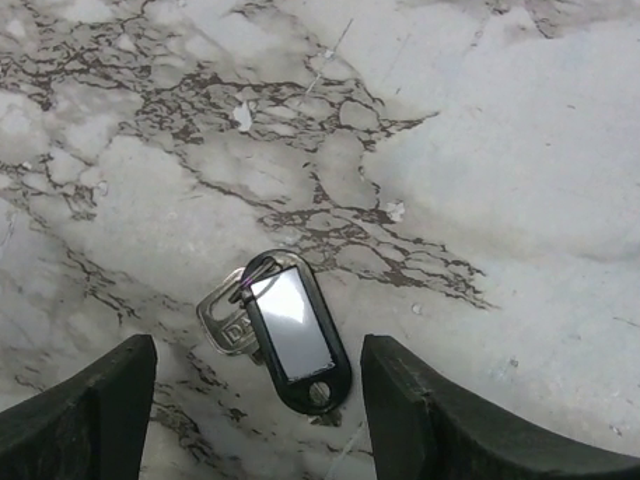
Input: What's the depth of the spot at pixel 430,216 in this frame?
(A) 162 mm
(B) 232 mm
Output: A
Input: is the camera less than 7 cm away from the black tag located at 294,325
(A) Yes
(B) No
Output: B
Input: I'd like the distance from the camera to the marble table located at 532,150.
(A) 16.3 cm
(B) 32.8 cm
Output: A
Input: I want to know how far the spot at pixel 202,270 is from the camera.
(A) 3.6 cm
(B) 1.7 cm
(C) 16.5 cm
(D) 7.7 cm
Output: C
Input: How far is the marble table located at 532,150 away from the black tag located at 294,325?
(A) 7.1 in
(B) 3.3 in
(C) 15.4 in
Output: B
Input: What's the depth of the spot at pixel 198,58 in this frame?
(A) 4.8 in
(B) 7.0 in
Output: B
